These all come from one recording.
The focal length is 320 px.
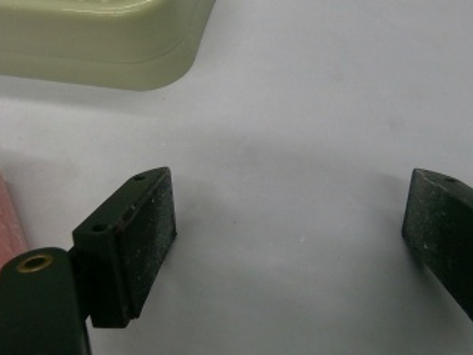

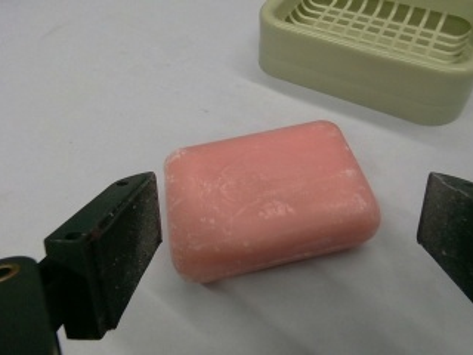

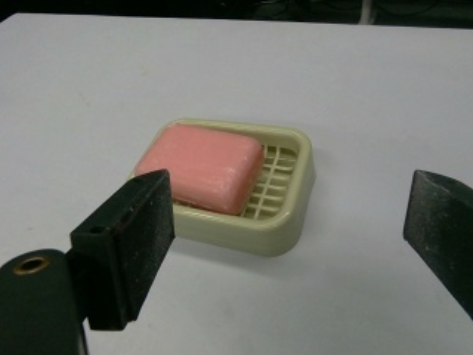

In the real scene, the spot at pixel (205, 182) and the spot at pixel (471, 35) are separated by 31 cm, point to point.
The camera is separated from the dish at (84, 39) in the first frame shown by 12 cm.
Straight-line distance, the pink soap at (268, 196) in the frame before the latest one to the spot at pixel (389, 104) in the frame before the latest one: 10 cm.
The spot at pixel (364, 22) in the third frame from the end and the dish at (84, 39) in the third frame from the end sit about 12 cm from each other.
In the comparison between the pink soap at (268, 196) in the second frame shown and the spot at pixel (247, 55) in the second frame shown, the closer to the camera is the pink soap at (268, 196) in the second frame shown.
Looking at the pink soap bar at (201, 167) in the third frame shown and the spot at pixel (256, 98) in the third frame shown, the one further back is the spot at pixel (256, 98) in the third frame shown.
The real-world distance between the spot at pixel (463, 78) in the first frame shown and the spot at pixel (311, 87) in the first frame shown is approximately 7 cm.
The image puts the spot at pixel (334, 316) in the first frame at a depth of 9 cm.
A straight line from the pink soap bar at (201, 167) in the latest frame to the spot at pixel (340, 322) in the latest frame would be 12 cm long.
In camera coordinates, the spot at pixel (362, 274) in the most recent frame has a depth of 19 cm.
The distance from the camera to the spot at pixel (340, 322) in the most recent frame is 17 cm.
